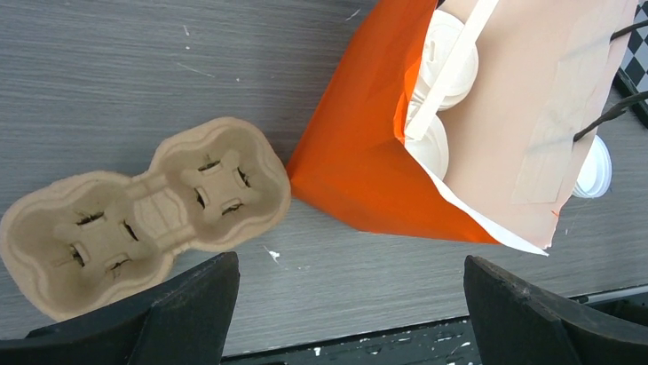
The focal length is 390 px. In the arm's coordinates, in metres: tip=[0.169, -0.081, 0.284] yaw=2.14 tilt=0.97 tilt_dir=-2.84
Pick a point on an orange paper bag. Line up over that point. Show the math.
Orange paper bag: at (551, 57)
Where the gripper would land: (261, 244)
Error right in the image ≈ 0.176 m
Error up in the image ≈ 0.137 m
Image right, in the arm's axes = (cos(yaw), sin(yaw)) = (cos(2.14), sin(2.14)) = (-0.539, 0.842)
Image up, in the arm's axes = (-sin(yaw), cos(yaw)) = (-0.842, -0.539)
Move = error right × image right + error up × image up = 0.176 × (-0.539, 0.842) + 0.137 × (-0.842, -0.539) = (-0.210, 0.074) m
Goal = tip + move = (0.169, -0.081) + (-0.210, 0.074) = (-0.041, -0.007) m
Distance to move = √((-0.210)² + 0.074²) = 0.223 m
Lined up before the move (within 0.02 m)? 0.223 ≥ 0.02, so no
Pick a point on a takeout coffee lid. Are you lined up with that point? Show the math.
Takeout coffee lid: at (444, 28)
Where the gripper would land: (261, 244)
Error right in the image ≈ 0.140 m
Error up in the image ≈ 0.193 m
Image right, in the arm's axes = (cos(yaw), sin(yaw)) = (cos(2.14), sin(2.14)) = (-0.539, 0.842)
Image up, in the arm's axes = (-sin(yaw), cos(yaw)) = (-0.842, -0.539)
Move = error right × image right + error up × image up = 0.140 × (-0.539, 0.842) + 0.193 × (-0.842, -0.539) = (-0.238, 0.014) m
Goal = tip + move = (0.169, -0.081) + (-0.238, 0.014) = (-0.069, -0.067) m
Distance to move = √((-0.238)² + 0.014²) = 0.238 m
Lined up (within 0.02 m)? 0.238 ≥ 0.02, so no
